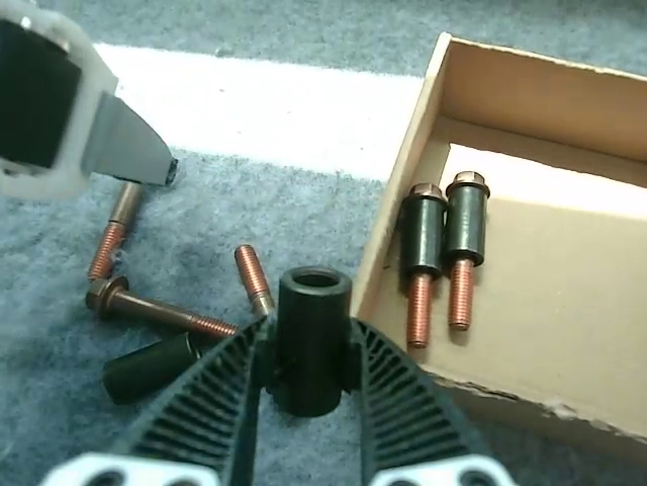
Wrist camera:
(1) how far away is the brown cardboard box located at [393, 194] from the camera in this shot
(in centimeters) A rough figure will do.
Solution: The depth is 17 centimeters.
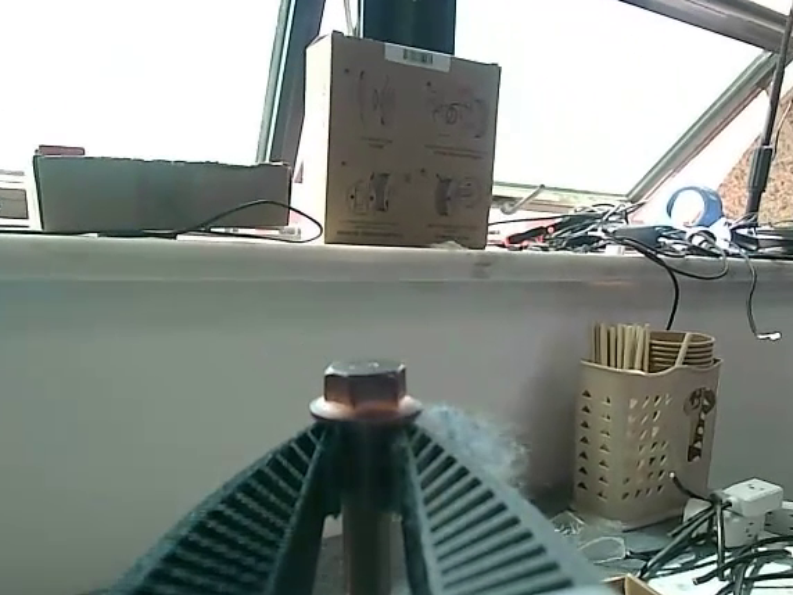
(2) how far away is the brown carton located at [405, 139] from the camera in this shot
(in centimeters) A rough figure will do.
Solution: The depth is 60 centimeters.
